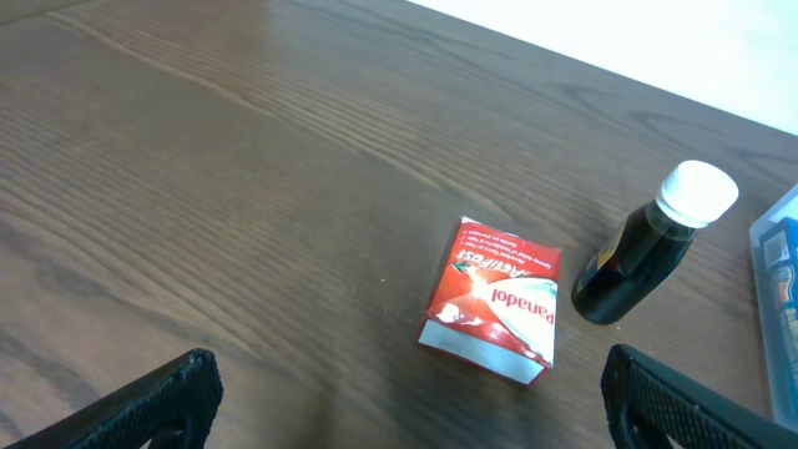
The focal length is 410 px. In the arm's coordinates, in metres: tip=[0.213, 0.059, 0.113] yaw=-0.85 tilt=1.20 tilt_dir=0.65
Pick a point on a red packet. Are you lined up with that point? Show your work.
Red packet: pixel (491, 312)
Spot straight below the gripper: below the image
Offset right in the image ≈ 0.067 m
Offset up in the image ≈ 0.075 m
Image right, in the arm's axes = (cos(yaw), sin(yaw)) = (cos(-0.85), sin(-0.85)) = (0.660, -0.751)
Image up, in the arm's axes = (-sin(yaw), cos(yaw)) = (0.751, 0.660)
Move = offset right × image right + offset up × image up = 0.067 × (0.660, -0.751) + 0.075 × (0.751, 0.660) = (0.101, -0.001) m
Goal = tip + move = (0.213, 0.059) + (0.101, -0.001) = (0.314, 0.058) m
Length of the move = √(0.101² + (-0.001)²) = 0.101 m
Lined up (within 0.02 m)? 0.101 ≥ 0.02, so no
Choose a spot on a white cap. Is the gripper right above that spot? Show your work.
White cap: pixel (700, 192)
Spot straight below the gripper: below the image
Offset right in the image ≈ 0.152 m
Offset up in the image ≈ 0.106 m
Image right, in the arm's axes = (cos(yaw), sin(yaw)) = (cos(-0.85), sin(-0.85)) = (0.660, -0.751)
Image up, in the arm's axes = (-sin(yaw), cos(yaw)) = (0.751, 0.660)
Move = offset right × image right + offset up × image up = 0.152 × (0.660, -0.751) + 0.106 × (0.751, 0.660) = (0.180, -0.044) m
Goal = tip + move = (0.213, 0.059) + (0.180, -0.044) = (0.393, 0.015) m
Length of the move = √(0.180² + (-0.044)²) = 0.185 m
Lined up (within 0.02 m)? 0.185 ≥ 0.02, so no
